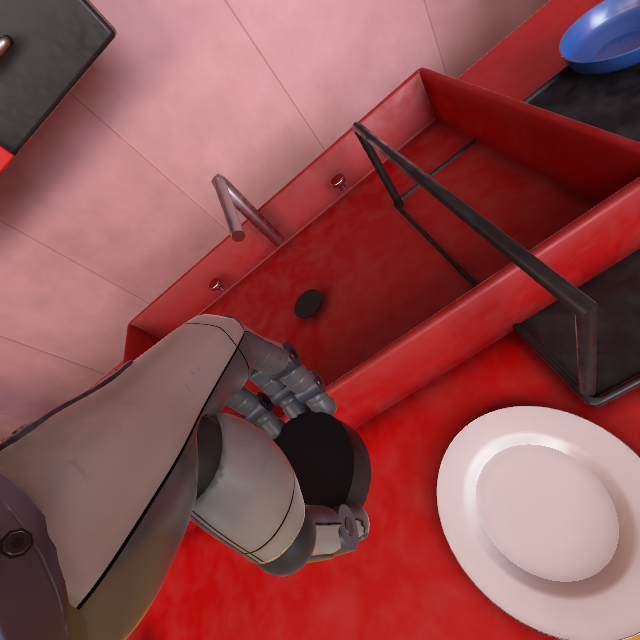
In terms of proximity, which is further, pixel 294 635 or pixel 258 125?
pixel 258 125

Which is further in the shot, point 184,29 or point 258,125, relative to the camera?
point 258,125

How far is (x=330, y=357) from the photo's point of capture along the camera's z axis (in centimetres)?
63.5

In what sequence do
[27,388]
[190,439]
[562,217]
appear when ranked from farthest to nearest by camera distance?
[27,388] → [562,217] → [190,439]

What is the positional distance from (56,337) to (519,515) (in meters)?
1.793

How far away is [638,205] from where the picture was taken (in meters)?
0.379

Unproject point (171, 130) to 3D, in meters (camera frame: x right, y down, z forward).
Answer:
(-0.484, -0.617, 1.116)

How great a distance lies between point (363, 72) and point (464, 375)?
114.0cm

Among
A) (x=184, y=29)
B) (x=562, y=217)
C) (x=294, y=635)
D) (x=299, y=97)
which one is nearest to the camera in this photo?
(x=294, y=635)

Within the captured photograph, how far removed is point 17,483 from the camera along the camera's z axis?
6.1 cm

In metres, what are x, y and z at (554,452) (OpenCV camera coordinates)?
(0.271, 0.153, 0.396)

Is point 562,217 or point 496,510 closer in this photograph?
point 496,510

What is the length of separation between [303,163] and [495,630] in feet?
4.437

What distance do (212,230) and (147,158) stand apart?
1.087ft

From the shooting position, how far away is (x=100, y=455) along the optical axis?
67 millimetres

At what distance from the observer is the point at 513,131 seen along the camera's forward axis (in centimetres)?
55.8

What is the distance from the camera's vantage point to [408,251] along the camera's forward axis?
0.651 meters

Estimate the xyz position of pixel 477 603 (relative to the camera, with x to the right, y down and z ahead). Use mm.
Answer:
(173, 311, 375)

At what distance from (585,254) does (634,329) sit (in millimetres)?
103

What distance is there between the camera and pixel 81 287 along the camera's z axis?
4.558ft

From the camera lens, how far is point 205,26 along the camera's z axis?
971 mm

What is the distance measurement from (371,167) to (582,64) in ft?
1.343

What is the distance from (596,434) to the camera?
0.375 m
